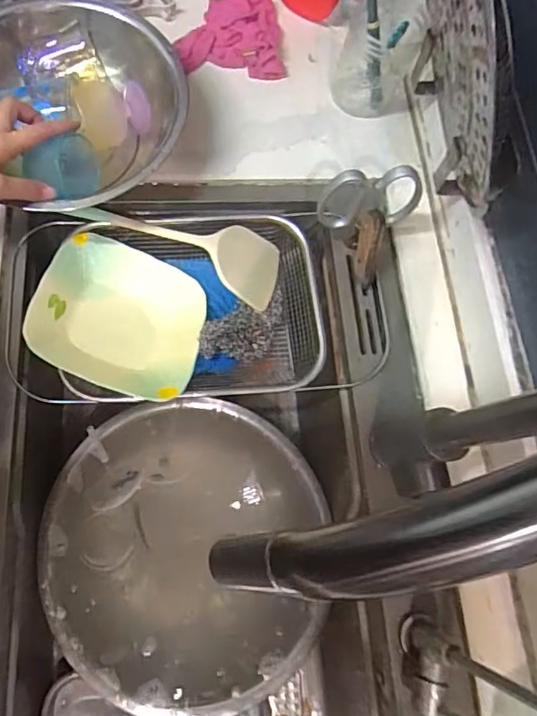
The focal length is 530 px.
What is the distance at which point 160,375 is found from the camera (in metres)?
0.564

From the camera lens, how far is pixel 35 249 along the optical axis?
1.833 feet

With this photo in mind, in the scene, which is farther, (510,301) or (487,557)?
(510,301)

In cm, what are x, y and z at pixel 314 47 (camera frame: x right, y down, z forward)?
(5.9, -43.8, 72.0)

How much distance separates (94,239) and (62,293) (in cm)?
8.1

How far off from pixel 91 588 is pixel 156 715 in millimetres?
143

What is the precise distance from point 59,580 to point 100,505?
0.091 m

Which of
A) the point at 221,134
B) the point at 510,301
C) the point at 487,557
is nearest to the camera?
the point at 487,557

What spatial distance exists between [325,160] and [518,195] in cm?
21.7

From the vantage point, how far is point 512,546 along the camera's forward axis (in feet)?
0.591

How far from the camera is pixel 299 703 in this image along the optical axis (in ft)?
2.331

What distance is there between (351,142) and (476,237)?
0.194 metres

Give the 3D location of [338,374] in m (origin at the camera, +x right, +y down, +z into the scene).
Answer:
(0.072, 0.014, 0.623)

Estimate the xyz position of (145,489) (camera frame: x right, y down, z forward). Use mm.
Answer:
(-159, 160, 655)

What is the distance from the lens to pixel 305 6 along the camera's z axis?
27.74 inches

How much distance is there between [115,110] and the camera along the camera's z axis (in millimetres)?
559

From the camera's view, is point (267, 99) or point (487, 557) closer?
point (487, 557)

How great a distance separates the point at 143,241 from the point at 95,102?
0.167m

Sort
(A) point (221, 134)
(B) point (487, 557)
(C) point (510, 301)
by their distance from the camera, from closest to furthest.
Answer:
(B) point (487, 557) < (C) point (510, 301) < (A) point (221, 134)

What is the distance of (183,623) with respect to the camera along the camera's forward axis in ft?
2.070

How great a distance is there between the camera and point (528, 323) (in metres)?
0.530

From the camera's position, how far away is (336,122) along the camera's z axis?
0.677 metres

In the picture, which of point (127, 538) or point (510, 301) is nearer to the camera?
point (510, 301)
